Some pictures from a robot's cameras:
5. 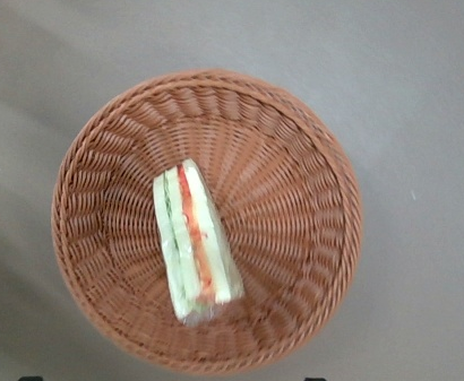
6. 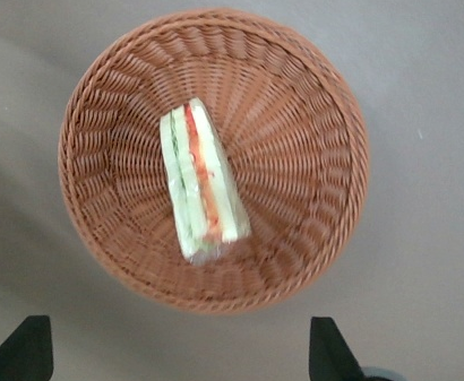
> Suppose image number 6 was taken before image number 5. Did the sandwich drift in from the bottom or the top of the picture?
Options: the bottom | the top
the top
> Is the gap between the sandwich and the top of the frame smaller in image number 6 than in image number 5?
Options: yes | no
yes
